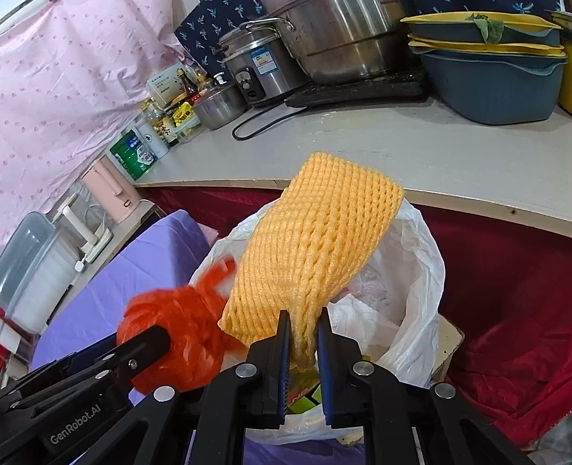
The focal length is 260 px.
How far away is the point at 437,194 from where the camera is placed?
0.205 m

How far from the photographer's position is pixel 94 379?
68 millimetres

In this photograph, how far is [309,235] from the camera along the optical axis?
4.70 inches

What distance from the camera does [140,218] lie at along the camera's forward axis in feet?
2.472

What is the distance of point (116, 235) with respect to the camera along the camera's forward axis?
782 millimetres

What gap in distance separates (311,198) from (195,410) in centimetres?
11.4

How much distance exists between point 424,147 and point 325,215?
0.209m

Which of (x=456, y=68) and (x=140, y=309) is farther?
(x=456, y=68)

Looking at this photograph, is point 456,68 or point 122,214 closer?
point 456,68

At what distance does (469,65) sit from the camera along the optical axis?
19.1 cm

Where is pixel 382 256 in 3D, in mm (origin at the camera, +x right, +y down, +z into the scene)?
(100, 24, 263)

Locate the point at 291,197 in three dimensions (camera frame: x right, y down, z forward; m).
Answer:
(0.003, -0.020, 0.152)

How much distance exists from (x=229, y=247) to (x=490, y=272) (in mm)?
386

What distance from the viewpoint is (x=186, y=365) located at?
137mm

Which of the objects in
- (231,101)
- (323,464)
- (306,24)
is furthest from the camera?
(231,101)

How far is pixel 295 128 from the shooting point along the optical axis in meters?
0.465

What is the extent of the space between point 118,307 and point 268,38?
27.23 inches

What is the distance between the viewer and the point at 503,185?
174mm

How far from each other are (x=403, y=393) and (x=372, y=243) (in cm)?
8.3

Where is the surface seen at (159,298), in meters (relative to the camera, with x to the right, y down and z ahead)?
(-0.087, 0.043, 0.163)

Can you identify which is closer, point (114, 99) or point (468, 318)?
point (468, 318)

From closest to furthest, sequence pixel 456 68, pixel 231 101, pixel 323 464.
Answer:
pixel 456 68 < pixel 323 464 < pixel 231 101

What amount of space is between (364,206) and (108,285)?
55.0cm
